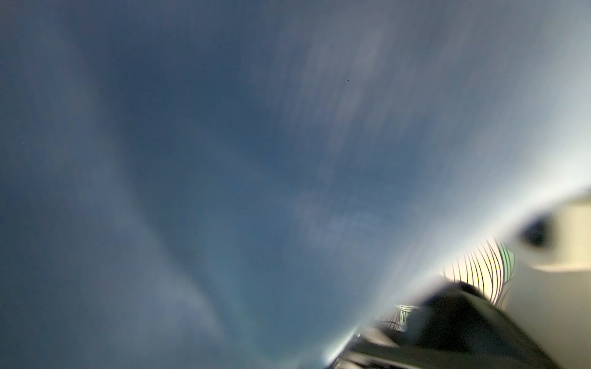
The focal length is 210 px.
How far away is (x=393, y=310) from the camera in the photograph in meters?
0.112

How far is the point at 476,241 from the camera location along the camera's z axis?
10.3 centimetres

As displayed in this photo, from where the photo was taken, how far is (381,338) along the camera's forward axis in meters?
0.072

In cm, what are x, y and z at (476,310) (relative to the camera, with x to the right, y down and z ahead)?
(11.3, 6.9, 12.6)

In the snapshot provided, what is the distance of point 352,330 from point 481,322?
77 millimetres

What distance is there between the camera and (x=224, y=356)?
0.085 metres

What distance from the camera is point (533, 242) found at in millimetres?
99

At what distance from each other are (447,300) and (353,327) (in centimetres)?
8.0

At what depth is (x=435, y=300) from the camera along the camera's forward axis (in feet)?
0.448

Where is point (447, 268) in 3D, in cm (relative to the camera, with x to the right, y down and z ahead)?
(8.0, 3.8, 10.5)

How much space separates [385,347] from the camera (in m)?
0.066

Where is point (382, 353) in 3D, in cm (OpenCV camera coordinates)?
(3.0, 5.0, 6.8)

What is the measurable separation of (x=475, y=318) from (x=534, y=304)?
0.094 feet

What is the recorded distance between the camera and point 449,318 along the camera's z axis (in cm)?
13.6

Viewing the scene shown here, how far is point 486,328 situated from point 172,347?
0.161m

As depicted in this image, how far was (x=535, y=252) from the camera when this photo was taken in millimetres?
98
